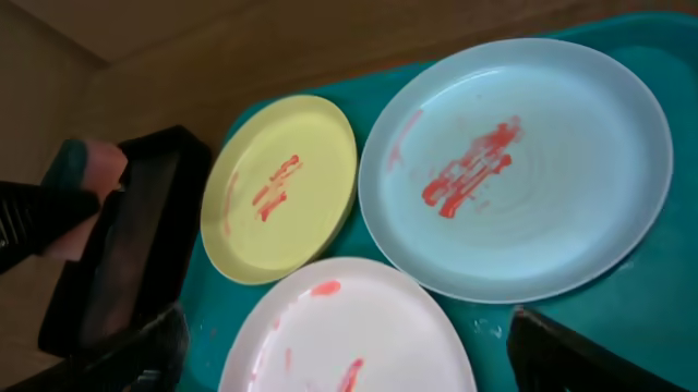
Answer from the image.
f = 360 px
what is distance of the spot at (585,121) to the camera
A. 22.5 cm
B. 9.6 cm
C. 14.7 cm

A

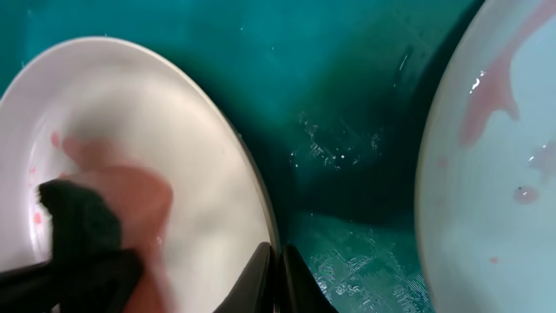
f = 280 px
what is distance of the spot at (81,156) to the camera
A. 28.9 cm
B. 15.0 cm

B

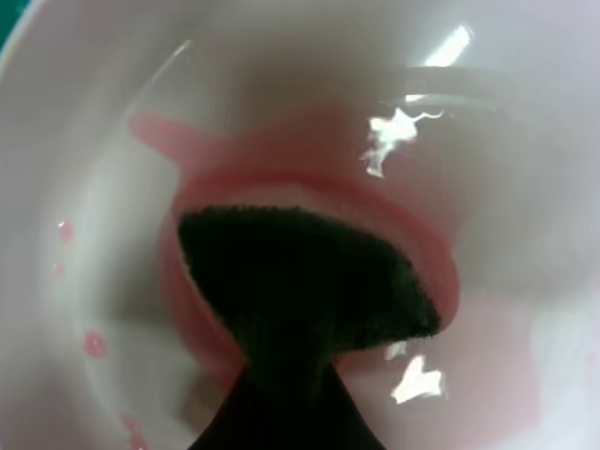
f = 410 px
what is distance of the spot at (570,265) to the camera
A. 4.8 cm
B. 8.8 cm

B

